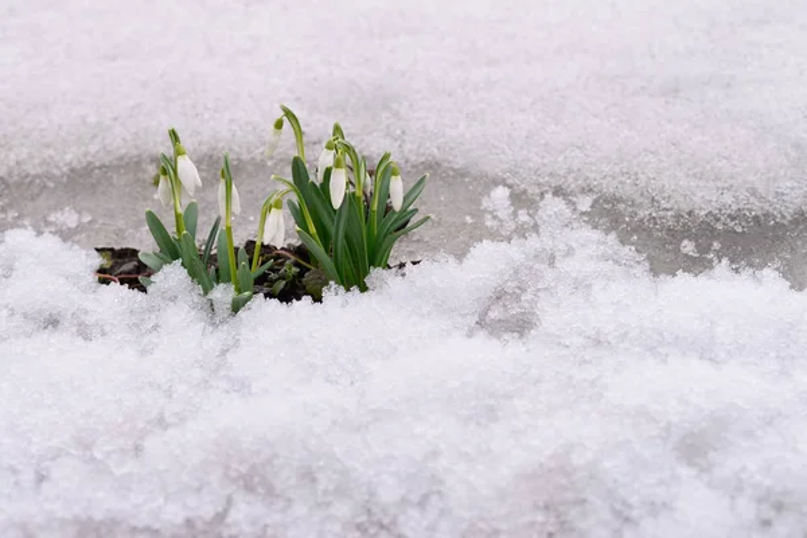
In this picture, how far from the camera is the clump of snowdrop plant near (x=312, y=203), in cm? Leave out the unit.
61.7
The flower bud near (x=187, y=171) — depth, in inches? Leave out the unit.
22.3
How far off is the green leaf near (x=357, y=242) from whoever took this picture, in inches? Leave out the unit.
24.4
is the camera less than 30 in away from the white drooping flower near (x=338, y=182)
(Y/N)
Y
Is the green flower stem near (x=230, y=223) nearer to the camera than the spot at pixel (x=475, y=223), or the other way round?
green flower stem near (x=230, y=223)
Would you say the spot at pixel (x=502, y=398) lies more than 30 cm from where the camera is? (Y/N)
Y
